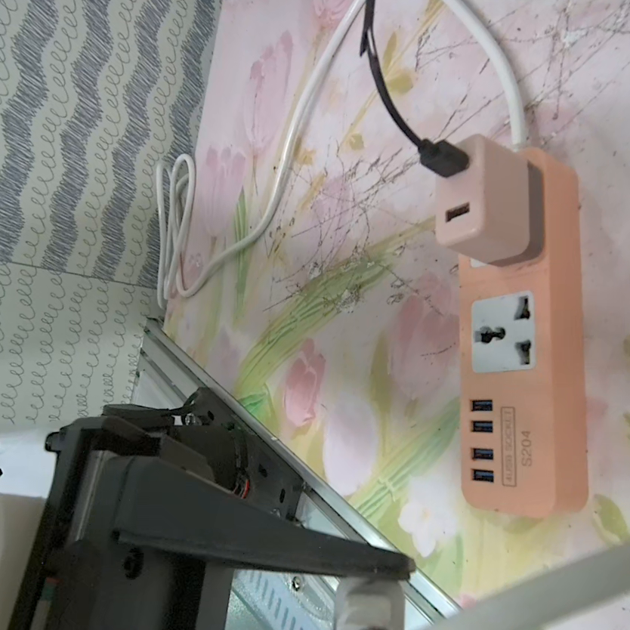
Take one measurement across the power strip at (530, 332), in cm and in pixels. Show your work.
True size: about 5.6 cm
Edge pixels: (462, 335), (582, 331)
Apparent size = sqrt((582 - 462)^2 + (335 - 331)^2) = 120 px
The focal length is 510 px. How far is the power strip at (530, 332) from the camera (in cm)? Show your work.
Depth = focal length * true size / apparent size = 510 * 5.6 / 120 = 23.8 cm
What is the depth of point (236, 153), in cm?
53.4
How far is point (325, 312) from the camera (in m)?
0.398
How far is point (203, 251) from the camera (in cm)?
57.9
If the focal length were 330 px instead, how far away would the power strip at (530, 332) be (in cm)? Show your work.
Depth = focal length * true size / apparent size = 330 * 5.6 / 120 = 15.4 cm
